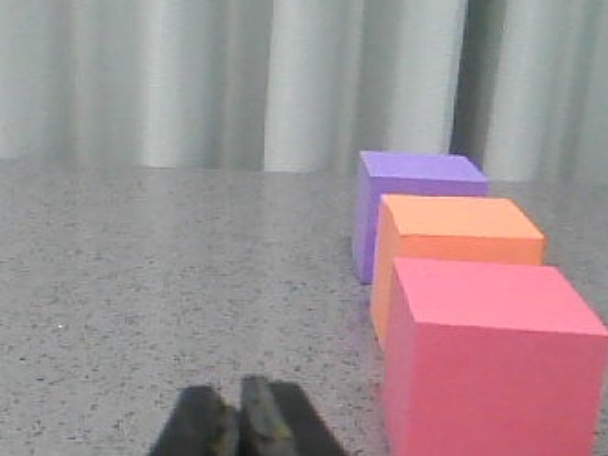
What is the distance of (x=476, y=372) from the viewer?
11.36 inches

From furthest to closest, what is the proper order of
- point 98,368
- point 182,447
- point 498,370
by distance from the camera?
point 98,368 → point 498,370 → point 182,447

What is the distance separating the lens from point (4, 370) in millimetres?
359

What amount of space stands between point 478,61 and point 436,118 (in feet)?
0.194

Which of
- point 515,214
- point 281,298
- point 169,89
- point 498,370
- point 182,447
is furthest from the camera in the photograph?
point 169,89

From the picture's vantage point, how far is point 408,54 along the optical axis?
703 mm

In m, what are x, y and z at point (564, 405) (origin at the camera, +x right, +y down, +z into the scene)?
(0.082, 0.056, 0.292)

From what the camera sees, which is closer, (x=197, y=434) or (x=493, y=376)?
(x=197, y=434)

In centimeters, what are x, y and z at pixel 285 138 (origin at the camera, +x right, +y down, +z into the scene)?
(-1.5, -7.0, 70.6)

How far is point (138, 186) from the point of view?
64.4 centimetres

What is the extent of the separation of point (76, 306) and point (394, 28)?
0.378m

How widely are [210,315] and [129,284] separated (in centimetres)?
5.7

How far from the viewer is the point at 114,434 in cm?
31.9

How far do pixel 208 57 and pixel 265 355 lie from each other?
1.209 feet

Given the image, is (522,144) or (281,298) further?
(522,144)

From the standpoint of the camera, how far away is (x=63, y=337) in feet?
1.290

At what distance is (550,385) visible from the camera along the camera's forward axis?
0.289 metres

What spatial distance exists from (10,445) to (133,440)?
0.139 ft

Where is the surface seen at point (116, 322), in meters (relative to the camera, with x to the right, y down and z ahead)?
(-0.087, 0.044, 0.413)

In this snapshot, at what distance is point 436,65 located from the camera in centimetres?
69.9

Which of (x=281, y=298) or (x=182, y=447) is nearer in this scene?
(x=182, y=447)

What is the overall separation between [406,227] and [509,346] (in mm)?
101

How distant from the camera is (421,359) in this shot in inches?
11.33
